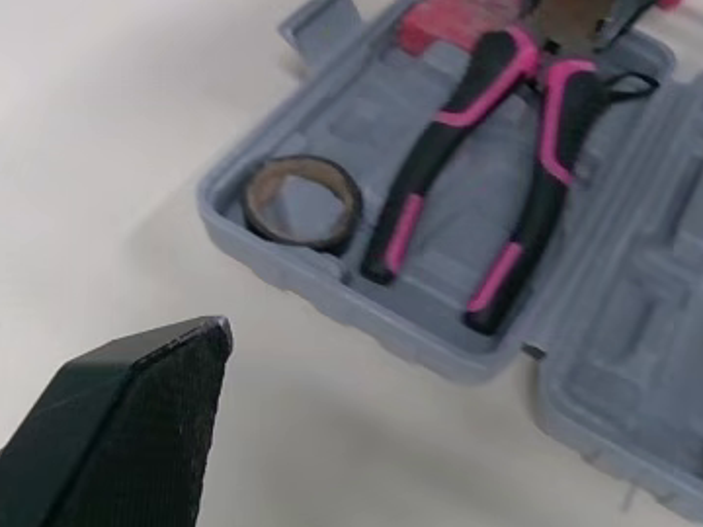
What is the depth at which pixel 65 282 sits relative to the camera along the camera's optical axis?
25.9cm

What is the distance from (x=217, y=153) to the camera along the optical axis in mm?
300

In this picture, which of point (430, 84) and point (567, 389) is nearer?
point (567, 389)

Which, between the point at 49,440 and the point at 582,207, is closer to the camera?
the point at 49,440

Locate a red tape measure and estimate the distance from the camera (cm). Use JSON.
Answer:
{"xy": [452, 12], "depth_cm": 33.7}

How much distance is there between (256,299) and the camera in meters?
0.260

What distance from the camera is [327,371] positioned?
9.69 inches

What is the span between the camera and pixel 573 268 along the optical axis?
0.261m

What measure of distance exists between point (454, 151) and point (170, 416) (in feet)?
0.647

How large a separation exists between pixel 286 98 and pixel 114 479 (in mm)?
239

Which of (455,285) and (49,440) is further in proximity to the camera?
(455,285)

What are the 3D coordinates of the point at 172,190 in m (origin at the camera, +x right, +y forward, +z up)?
(-0.064, 0.286, 0.027)

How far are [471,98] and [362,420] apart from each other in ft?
0.376

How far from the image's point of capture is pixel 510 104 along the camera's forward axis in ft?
1.050

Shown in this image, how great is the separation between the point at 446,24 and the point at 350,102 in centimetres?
6.1

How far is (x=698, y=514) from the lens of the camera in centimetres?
21.9

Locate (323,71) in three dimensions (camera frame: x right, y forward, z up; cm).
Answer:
(-1.1, 30.7, 7.6)

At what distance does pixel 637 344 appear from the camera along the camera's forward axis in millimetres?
253
